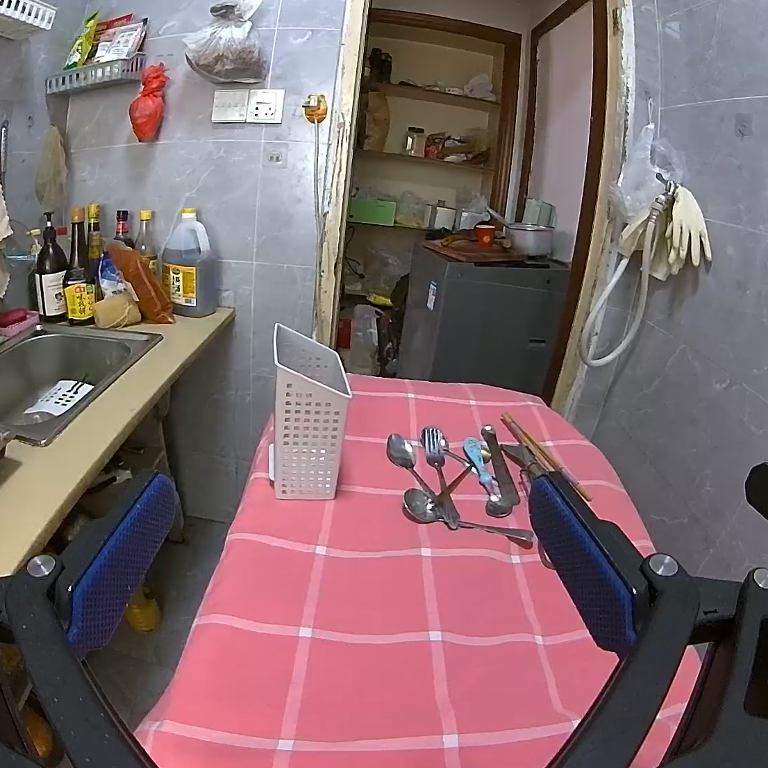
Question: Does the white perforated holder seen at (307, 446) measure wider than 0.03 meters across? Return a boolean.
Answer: true

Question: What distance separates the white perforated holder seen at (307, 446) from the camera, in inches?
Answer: 17.0 inches

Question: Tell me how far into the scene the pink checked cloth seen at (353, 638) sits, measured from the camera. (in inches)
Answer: 11.2 inches

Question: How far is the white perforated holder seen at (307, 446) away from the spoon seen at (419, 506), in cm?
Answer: 14.2 centimeters

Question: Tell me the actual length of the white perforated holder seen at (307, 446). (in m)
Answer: 0.185 meters

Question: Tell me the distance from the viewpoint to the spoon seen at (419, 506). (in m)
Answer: 0.451 meters

